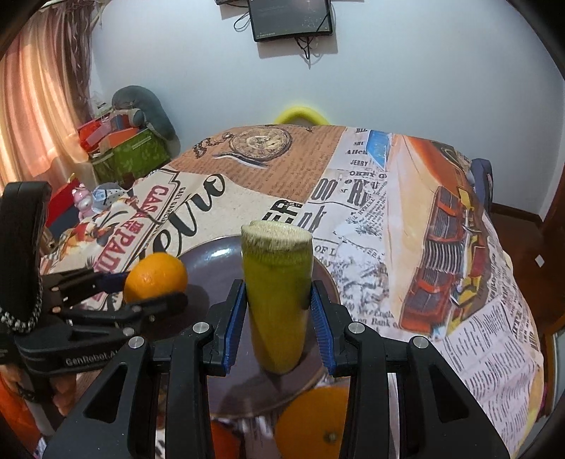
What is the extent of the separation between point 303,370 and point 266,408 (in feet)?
0.13

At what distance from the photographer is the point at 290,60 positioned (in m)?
0.86

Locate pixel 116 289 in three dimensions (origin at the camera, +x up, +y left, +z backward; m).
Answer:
(-0.051, 0.147, -0.159)

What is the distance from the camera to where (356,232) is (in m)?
0.25

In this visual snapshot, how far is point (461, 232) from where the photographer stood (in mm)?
215

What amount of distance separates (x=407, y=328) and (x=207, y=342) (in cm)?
17.1

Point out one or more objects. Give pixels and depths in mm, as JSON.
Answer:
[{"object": "tilted yellow stalk", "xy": [277, 300], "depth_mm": 102}]

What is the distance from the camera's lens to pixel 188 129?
128.9cm

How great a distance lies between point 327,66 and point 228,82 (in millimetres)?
563

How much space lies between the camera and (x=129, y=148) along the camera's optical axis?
3.577ft

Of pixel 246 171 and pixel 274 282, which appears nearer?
pixel 274 282

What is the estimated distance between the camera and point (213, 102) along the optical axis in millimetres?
1126

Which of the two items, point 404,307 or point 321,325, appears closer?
point 321,325

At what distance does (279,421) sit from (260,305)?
0.09m

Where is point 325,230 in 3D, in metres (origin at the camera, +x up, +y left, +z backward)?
(0.004, -0.060, -0.261)

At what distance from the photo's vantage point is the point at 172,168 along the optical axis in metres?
0.41

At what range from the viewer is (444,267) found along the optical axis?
189mm

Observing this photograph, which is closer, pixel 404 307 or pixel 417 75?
pixel 404 307
